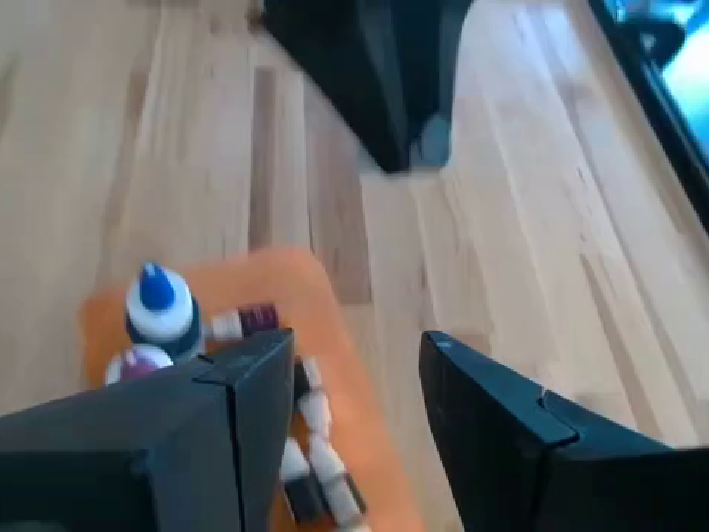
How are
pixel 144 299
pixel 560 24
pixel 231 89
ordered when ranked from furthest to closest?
pixel 560 24
pixel 231 89
pixel 144 299

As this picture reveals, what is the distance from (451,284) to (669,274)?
19.9cm

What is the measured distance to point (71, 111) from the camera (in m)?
0.354

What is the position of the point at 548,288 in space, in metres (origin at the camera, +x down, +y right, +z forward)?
(0.018, 0.148, 0.378)

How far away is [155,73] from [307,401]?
30.3 centimetres

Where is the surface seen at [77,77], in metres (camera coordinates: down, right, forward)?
(-0.154, -0.226, 0.372)

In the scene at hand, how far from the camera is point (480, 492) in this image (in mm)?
78

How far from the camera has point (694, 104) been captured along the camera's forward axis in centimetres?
55.4

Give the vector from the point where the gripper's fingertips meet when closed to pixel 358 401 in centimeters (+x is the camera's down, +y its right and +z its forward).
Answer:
(6.5, 0.0, 18.9)

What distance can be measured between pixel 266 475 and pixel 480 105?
0.455 m

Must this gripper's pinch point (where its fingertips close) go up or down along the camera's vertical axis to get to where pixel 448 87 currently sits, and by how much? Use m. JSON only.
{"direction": "up", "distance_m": 0.091}

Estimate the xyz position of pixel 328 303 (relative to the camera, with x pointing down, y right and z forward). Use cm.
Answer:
(2.6, -1.8, 32.7)

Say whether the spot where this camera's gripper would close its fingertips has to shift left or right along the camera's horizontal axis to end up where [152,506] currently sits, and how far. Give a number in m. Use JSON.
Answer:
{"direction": "left", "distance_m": 0.018}

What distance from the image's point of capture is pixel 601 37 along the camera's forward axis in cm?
57.8

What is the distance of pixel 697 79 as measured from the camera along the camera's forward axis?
22.99 inches

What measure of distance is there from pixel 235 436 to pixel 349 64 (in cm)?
14.9

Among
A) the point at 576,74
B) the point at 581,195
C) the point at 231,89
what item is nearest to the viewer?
the point at 231,89

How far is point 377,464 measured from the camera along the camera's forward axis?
0.283m

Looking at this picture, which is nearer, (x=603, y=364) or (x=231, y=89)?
(x=603, y=364)

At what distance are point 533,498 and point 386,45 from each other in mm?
156

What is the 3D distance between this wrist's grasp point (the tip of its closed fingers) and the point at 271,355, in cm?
2.8

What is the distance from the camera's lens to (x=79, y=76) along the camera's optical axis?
1.224 ft

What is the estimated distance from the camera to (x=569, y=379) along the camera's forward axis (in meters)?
0.343

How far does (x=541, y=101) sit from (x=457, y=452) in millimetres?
483

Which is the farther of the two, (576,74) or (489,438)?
(576,74)

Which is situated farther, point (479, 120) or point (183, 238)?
point (479, 120)

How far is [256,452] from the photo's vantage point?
0.070 metres
